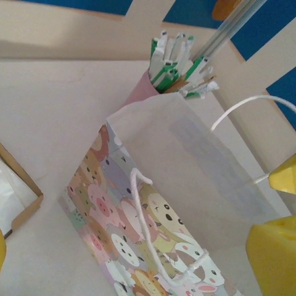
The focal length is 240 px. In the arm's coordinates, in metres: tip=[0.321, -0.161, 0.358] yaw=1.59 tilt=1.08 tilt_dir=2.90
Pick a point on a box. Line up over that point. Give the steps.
Box: at (16, 179)
Spot straight below the gripper: (25, 285)
Gap right in the picture ≈ -0.046 m
Gap up in the picture ≈ 0.153 m
Picture right, in the arm's axes = (cos(yaw), sin(yaw)) = (cos(1.59), sin(1.59)) = (-0.019, 1.000)
Picture up, in the arm's axes = (-sin(yaw), cos(yaw)) = (-1.000, -0.019)
Move = gap right · picture right + gap up · picture up = -0.046 · (-0.019, 1.000) + 0.153 · (-1.000, -0.019) = (-0.152, -0.049) m
Goal = tip + move = (0.321, -0.161) + (-0.152, -0.049) = (0.169, -0.210) m
Length of the move = √((-0.152)² + (-0.049)²) = 0.160 m
Lined up already (within 0.02 m)? 0.160 ≥ 0.02, so no
